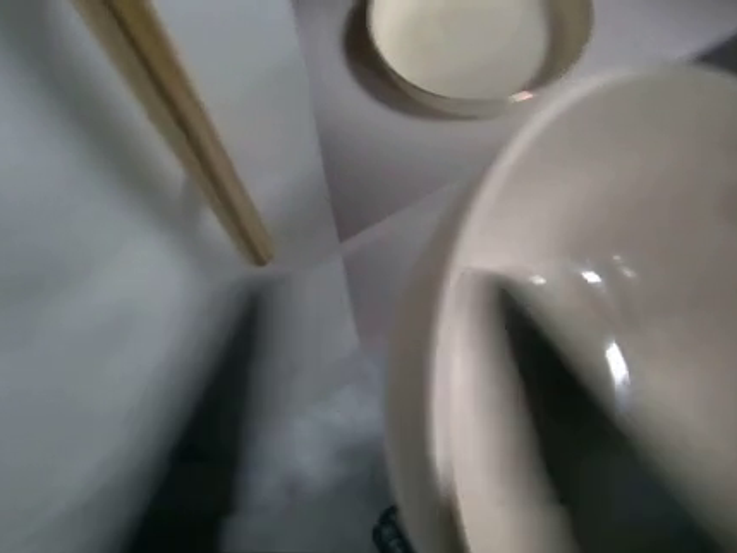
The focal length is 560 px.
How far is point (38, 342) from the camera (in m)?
0.221
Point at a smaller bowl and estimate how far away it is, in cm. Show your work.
Pixel: (471, 52)
Endpoints: (382, 58), (578, 58)
Apparent span = 578 − 382 = 196 px
Actual span ≈ 13.3 cm
Distance = focal length × actual span / apparent span = 560 × 13.3 / 196 = 38.0 cm
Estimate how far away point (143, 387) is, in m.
0.325
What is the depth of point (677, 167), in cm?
12.5
